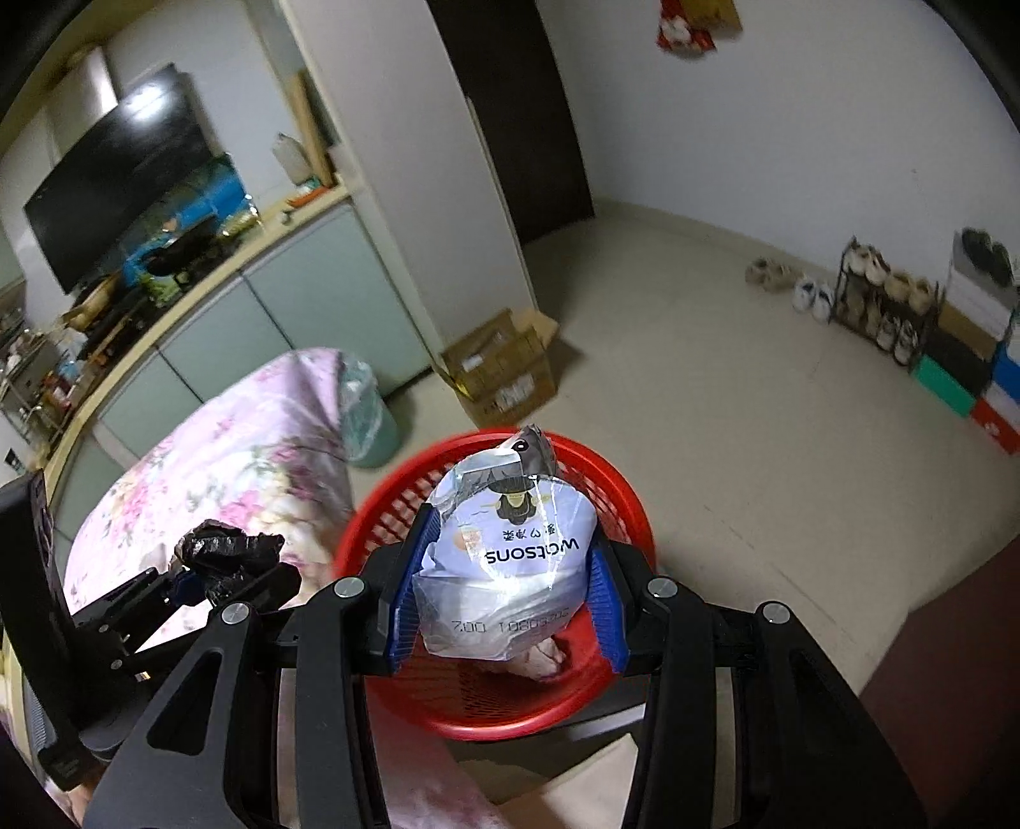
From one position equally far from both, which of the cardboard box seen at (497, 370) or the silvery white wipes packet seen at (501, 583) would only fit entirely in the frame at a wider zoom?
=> the cardboard box
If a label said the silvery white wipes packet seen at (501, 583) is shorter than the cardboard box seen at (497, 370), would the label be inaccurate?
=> no
